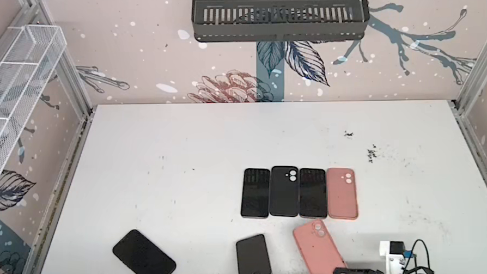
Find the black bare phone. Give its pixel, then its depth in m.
(312, 181), 1.064 m
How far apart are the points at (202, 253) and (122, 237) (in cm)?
20.5
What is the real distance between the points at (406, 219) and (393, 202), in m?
0.051
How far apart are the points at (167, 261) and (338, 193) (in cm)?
46.3
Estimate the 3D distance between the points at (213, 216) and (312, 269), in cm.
29.4
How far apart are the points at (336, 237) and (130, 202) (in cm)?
52.8
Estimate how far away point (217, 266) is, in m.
0.918
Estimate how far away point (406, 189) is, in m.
1.085
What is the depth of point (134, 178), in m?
1.080
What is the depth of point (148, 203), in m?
1.026
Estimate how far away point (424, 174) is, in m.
1.078
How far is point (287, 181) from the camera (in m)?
1.080
